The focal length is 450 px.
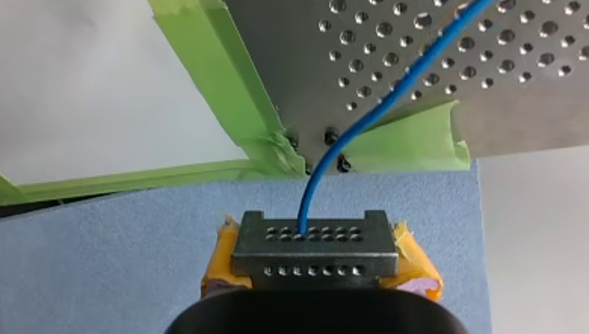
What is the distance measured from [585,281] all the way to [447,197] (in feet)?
0.90

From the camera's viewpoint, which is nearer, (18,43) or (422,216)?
(18,43)

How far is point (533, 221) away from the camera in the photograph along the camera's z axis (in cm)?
47.2

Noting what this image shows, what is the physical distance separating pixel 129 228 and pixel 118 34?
22.2 cm

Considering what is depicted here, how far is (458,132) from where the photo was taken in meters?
0.30

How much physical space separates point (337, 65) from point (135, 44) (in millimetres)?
122

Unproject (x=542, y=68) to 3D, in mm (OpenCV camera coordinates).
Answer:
(138, -54, 251)

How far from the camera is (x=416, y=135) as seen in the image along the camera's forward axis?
288 millimetres

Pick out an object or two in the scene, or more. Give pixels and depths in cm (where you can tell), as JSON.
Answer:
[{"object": "blue cable", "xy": [376, 111]}, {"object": "perforated table", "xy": [514, 74], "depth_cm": 25.7}]

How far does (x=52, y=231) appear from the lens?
0.45m

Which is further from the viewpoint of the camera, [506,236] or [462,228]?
[506,236]

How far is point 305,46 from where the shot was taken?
26.0 centimetres

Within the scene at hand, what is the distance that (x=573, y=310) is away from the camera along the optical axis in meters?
0.58

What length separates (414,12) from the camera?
0.23 metres

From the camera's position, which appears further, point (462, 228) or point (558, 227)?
point (558, 227)

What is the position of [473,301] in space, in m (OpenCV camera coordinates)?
(0.193, 0.145, 0.485)

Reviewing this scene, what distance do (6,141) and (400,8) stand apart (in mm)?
330

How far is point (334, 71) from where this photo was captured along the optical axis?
10.69 inches
